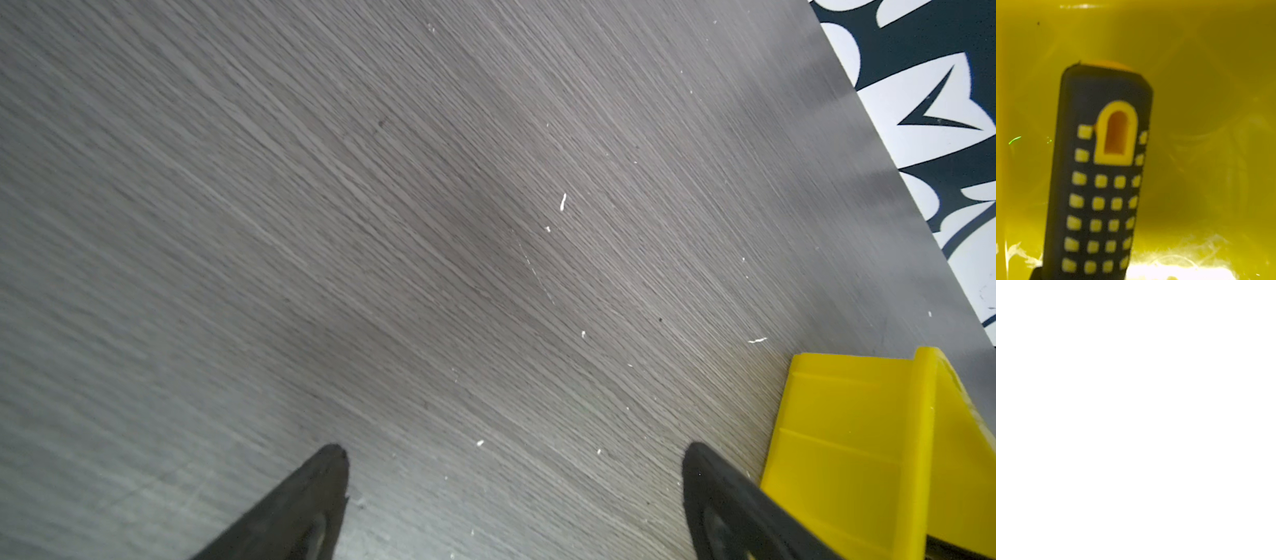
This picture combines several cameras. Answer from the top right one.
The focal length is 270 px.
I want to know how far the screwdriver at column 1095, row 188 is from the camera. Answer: Seen from the camera, the screwdriver at column 1095, row 188 lies at a depth of 2.5 in.
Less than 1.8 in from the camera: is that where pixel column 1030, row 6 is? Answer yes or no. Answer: no
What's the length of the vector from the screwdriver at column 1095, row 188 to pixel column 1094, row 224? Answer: The distance separating the screwdriver at column 1095, row 188 and pixel column 1094, row 224 is roughly 0.3 in.
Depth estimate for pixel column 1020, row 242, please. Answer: The estimated depth of pixel column 1020, row 242 from the camera is 5.1 in.
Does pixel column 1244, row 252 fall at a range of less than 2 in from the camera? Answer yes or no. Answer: no
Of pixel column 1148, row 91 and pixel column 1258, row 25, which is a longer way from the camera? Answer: Between pixel column 1148, row 91 and pixel column 1258, row 25, the more distant from the lens is pixel column 1258, row 25.
